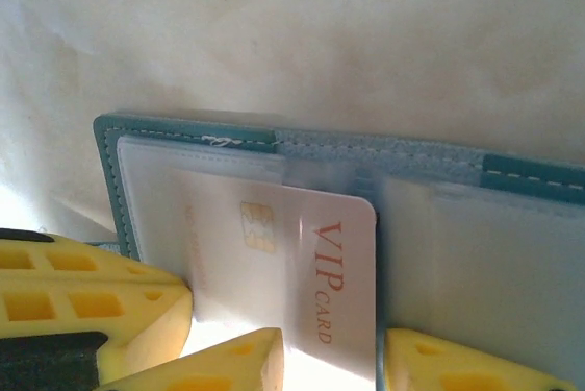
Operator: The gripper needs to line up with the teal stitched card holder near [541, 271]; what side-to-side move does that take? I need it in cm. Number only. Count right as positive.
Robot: +3.7
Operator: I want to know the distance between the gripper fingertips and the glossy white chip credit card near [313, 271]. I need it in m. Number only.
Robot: 0.019
